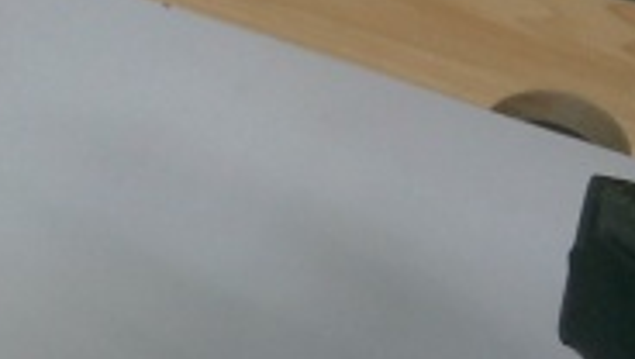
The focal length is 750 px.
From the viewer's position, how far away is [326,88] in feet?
0.899

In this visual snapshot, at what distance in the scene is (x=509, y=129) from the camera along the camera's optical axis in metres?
0.266

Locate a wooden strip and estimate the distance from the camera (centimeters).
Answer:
(415, 18), 32.5 centimeters

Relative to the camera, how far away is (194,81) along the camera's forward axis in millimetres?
274

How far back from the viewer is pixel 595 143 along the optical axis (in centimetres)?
28.6

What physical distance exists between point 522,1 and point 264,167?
14.6 cm

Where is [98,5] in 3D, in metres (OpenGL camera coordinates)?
(-0.090, 0.072, -0.298)

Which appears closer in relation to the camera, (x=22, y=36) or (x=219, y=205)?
(x=219, y=205)

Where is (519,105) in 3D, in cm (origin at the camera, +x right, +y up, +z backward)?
(7.3, 2.8, -29.6)

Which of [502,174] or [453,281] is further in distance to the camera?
[502,174]

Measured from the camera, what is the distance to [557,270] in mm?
235

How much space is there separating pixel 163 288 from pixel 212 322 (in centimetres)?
1.9

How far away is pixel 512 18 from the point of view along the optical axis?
1.065 feet

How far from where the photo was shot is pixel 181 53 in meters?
0.282

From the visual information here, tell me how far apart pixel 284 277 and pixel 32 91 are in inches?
4.80

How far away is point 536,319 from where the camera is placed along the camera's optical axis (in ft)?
0.740

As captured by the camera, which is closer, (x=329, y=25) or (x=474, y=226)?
(x=474, y=226)

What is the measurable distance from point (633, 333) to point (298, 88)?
7.75 inches
